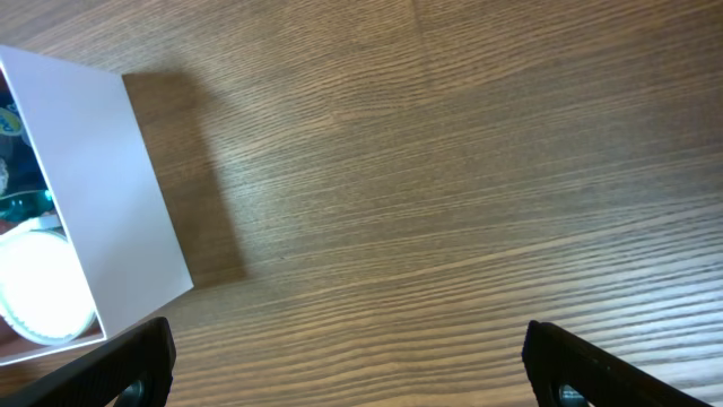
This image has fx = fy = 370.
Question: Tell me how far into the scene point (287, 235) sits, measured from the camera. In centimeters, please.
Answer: The camera is 29.6cm from point (287, 235).

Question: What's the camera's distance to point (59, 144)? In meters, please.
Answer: The depth is 0.232m.

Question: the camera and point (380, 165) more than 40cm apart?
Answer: No

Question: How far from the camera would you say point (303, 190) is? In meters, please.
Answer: Maybe 0.289m.

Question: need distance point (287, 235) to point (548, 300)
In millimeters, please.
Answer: Close to 204mm.

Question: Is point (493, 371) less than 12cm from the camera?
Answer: No

